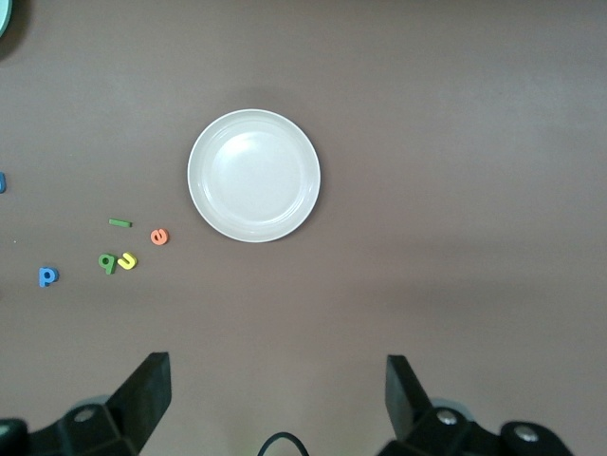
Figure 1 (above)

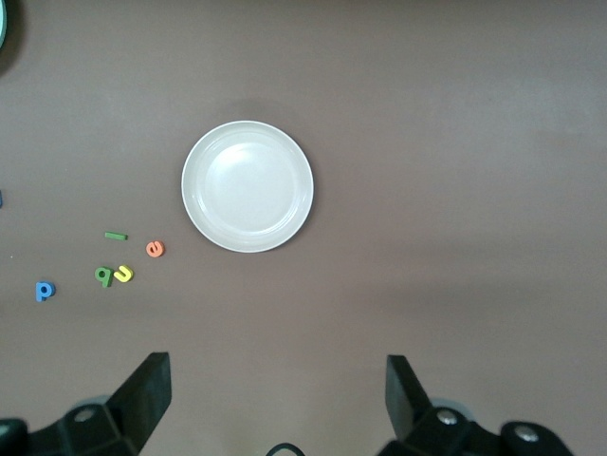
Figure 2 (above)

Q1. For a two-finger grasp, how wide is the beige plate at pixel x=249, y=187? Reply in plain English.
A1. Width-wise, the beige plate at pixel x=249, y=187 comes in at 0.202 m.

